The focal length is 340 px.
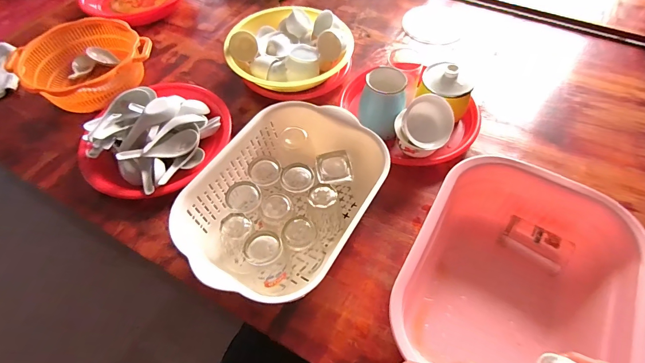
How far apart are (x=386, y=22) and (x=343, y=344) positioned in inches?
28.35

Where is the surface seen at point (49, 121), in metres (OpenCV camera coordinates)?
(-0.529, -0.117, 0.657)

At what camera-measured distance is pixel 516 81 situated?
690 mm

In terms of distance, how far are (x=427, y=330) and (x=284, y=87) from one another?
491 millimetres

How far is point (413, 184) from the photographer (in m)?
0.639

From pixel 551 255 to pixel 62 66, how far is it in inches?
38.23

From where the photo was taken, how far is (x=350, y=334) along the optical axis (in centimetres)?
44.7

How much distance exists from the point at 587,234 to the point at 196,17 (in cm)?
90.9

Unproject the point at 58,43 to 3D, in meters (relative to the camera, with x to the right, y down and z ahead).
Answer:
(-0.564, -0.296, 0.725)

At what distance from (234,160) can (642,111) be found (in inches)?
29.88

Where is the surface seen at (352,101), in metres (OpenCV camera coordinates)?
(0.058, -0.155, 0.658)

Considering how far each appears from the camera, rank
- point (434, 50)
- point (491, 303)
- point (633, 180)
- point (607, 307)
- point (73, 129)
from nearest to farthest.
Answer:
point (607, 307) < point (491, 303) < point (633, 180) < point (73, 129) < point (434, 50)

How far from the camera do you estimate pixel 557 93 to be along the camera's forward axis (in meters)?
0.660

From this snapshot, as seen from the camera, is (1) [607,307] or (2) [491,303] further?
(2) [491,303]

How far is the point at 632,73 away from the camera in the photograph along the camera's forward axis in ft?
2.276

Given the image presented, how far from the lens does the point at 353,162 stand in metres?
0.533

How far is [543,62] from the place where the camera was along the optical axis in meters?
0.713

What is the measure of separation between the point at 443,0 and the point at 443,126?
517 mm

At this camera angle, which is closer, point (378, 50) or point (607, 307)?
point (607, 307)

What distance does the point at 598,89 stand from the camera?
0.665 meters

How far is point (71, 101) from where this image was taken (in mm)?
659

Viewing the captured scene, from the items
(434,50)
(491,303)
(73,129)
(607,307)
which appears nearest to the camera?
(607,307)
